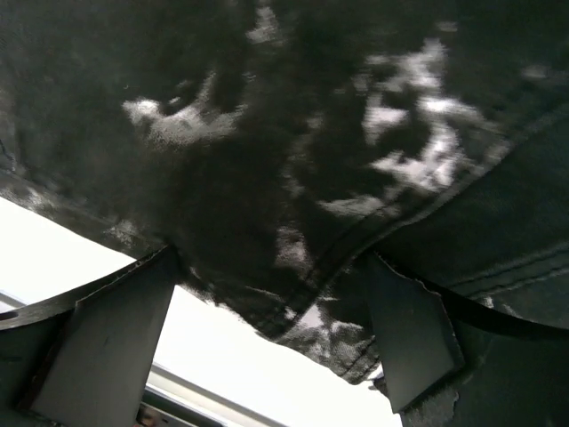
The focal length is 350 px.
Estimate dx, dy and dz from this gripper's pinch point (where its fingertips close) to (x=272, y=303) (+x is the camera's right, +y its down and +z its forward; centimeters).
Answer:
(0.0, 2.5, 2.0)

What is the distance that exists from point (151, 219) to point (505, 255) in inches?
5.64

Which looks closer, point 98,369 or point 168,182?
point 98,369

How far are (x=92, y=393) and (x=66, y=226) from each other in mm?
113

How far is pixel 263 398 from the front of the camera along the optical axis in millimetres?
244

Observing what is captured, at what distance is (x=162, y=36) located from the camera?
10.8cm

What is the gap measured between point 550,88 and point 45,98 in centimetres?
16.7

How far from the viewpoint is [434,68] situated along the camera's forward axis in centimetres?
9.7

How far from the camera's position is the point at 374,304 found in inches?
5.43

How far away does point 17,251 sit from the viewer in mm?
197

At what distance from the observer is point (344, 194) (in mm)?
126

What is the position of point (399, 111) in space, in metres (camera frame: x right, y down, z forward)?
(0.035, -0.033, 0.106)

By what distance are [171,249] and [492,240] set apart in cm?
12.6

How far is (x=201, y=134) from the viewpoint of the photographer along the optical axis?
124 mm

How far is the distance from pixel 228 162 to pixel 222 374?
16.6 centimetres

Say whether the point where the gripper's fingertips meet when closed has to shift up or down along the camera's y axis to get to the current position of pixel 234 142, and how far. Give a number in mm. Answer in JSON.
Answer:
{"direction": "up", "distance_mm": 43}

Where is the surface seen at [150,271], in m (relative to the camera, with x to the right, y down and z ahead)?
(-0.048, 0.019, 0.123)

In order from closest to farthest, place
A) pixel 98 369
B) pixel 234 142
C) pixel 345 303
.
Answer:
pixel 98 369, pixel 234 142, pixel 345 303

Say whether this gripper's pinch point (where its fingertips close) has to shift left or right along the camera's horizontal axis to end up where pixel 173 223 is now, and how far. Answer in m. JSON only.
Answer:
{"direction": "left", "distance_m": 0.042}

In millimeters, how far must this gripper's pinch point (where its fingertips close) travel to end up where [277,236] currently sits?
11

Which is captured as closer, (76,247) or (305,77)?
(305,77)

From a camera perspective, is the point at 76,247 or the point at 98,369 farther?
the point at 76,247

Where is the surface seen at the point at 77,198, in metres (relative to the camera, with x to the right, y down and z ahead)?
(-0.095, -0.009, 0.159)

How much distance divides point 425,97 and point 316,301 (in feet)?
0.33

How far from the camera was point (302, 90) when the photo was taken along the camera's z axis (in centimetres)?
10.8

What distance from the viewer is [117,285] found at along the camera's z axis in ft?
0.33

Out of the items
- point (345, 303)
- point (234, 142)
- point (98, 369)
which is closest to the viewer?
point (98, 369)
